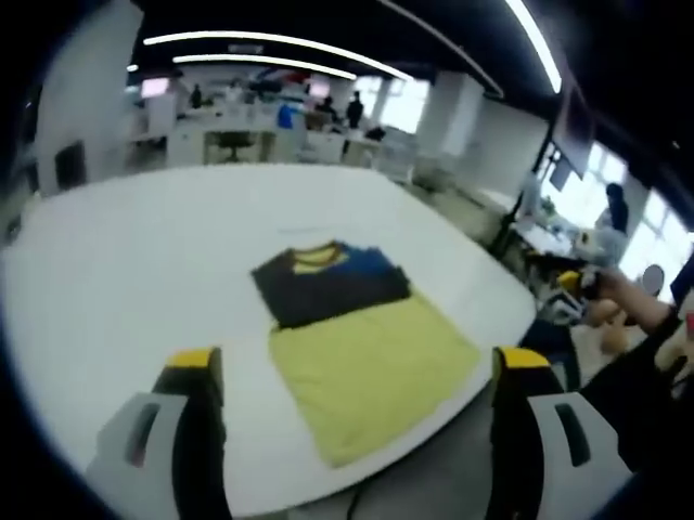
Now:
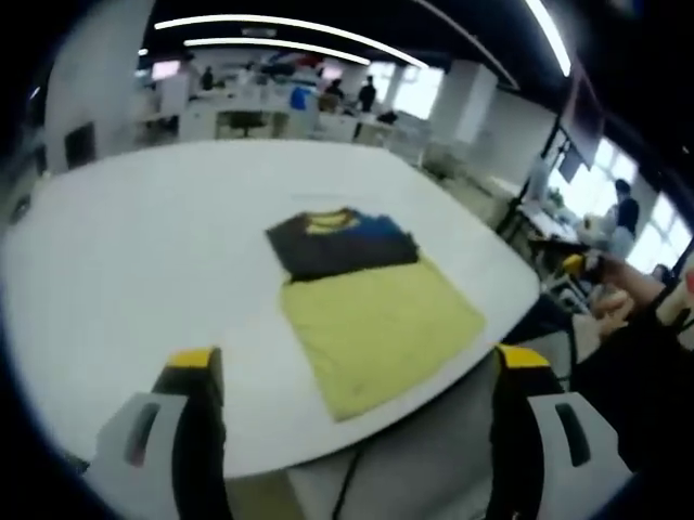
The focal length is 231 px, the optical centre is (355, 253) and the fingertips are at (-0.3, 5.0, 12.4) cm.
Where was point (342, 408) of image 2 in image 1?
[337, 454]
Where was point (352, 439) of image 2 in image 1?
[350, 481]
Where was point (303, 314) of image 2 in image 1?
[293, 363]
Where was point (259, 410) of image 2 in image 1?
[255, 457]
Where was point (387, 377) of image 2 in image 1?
[382, 422]
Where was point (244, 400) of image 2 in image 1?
[240, 446]
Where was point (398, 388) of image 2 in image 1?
[394, 431]
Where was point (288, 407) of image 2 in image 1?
[284, 456]
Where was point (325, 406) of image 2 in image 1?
[320, 454]
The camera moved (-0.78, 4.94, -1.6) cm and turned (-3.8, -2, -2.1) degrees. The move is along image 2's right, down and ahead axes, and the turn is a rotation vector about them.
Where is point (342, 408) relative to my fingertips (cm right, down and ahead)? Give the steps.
Match in image 1: (337, 454)
Lens distortion: too large to triangulate
Depth by eye ≈ 25.0 cm
Right of the camera ≈ -1.7 cm
Down from the camera ≈ 20.0 cm
Offset = (right, down, depth) - fingertips = (-1.7, 20.0, 25.0) - (-0.3, 5.0, 12.4) = (-1.4, 15.0, 12.6) cm
Is that point where the fingertips would close? no
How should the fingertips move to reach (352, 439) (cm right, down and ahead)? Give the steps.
Match in image 1: (350, 481)
Lens distortion: too large to triangulate
Depth by eye ≈ 21.9 cm
Right of the camera ≈ -0.3 cm
Down from the camera ≈ 23.1 cm
Offset = (right, down, depth) - fingertips = (-0.3, 23.1, 21.9) - (-0.3, 5.0, 12.4) = (0.0, 18.1, 9.5) cm
Is that point where the fingertips would close? no
